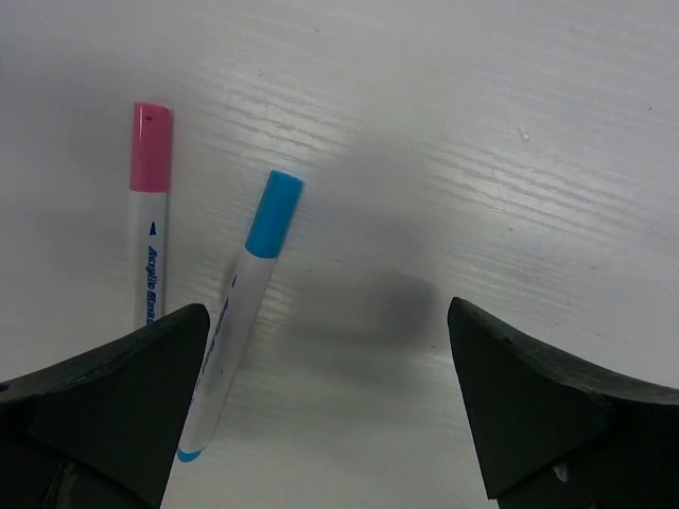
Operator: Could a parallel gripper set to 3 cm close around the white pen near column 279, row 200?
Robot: Yes
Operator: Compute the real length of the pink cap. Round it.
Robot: 3 cm
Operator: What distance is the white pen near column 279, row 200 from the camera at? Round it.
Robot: 15 cm
